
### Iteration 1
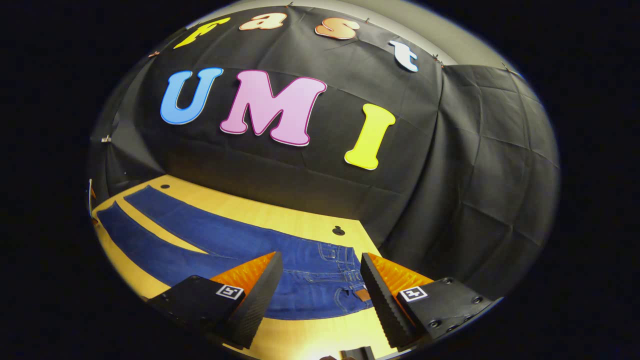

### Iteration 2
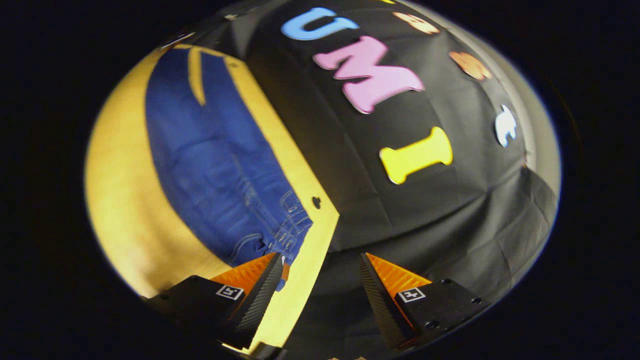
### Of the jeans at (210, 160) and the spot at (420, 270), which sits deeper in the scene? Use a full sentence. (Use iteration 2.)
Measured from the camera, the farther of the jeans at (210, 160) and the spot at (420, 270) is the spot at (420, 270).

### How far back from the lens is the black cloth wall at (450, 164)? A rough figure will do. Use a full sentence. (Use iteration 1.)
The depth of the black cloth wall at (450, 164) is 60 cm.

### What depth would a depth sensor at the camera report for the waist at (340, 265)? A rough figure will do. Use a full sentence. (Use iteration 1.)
Seen from the camera, the waist at (340, 265) lies at a depth of 40 cm.

